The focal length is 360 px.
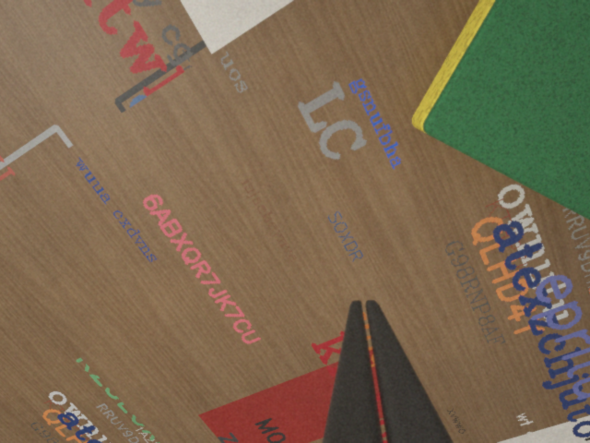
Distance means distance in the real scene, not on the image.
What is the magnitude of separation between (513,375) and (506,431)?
0.043 m

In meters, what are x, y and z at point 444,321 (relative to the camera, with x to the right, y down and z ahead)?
(0.078, 0.052, 0.181)

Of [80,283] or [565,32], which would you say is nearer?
[565,32]

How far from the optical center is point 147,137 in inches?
6.40

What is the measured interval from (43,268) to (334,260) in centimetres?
15.3

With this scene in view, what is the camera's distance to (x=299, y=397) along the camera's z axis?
21.0cm

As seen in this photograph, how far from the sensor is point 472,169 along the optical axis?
0.152 m

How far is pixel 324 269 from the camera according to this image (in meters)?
0.177

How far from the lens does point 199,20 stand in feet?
0.469

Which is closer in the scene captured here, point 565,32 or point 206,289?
point 565,32

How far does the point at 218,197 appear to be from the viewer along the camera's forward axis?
169 mm

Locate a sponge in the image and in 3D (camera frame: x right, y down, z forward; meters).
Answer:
(584, 109), at (0.097, -0.038, 0.115)

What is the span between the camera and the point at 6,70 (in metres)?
0.159

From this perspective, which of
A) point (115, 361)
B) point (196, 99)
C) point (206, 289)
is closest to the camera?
point (196, 99)

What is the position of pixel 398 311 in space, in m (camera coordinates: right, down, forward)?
(0.054, 0.046, 0.182)

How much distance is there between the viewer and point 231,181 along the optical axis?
0.166 meters

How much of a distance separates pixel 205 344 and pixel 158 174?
0.098 metres

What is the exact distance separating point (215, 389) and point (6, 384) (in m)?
0.132
